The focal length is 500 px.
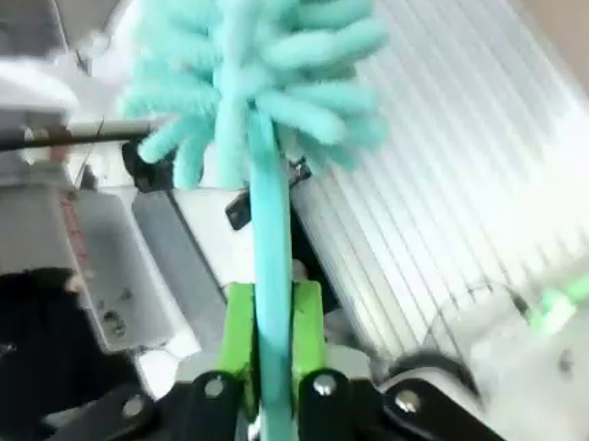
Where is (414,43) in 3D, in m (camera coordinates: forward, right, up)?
(0.651, 0.171, 0.246)

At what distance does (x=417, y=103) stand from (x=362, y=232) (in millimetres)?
218

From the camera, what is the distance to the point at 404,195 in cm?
70.8

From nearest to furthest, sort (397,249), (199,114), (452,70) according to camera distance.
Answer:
1. (199,114)
2. (452,70)
3. (397,249)

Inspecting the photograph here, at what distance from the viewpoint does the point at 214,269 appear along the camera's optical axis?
0.866m

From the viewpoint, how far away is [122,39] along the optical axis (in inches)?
36.51

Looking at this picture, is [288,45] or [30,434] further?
[30,434]

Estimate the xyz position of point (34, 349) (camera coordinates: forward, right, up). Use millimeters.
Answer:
(1273, -748, -387)

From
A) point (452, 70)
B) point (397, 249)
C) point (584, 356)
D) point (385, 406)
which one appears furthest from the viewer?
point (397, 249)

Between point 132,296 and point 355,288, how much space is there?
43.4cm

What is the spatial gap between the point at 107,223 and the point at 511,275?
772mm

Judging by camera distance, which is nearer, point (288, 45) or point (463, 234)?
point (288, 45)

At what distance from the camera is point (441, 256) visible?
682mm

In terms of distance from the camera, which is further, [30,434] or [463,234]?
[30,434]

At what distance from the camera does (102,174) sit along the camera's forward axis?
108.9cm

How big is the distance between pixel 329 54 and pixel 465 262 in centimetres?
60.2

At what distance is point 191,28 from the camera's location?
0.119 meters

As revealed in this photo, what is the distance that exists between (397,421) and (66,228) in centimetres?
87.4

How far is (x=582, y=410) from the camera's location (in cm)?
38.7

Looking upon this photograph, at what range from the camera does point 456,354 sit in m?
0.690

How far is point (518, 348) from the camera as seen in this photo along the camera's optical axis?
21.40 inches

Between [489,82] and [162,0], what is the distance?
1.845 ft

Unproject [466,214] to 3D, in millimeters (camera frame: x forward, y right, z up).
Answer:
(645, 233, 7)
